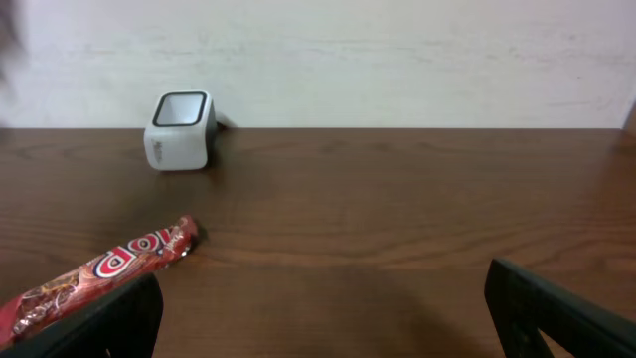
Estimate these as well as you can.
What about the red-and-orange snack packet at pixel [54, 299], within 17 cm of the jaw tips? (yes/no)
No.

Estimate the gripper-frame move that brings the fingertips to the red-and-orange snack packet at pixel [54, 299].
22.0 cm left, then 13.4 cm down, then 12.8 cm forward.

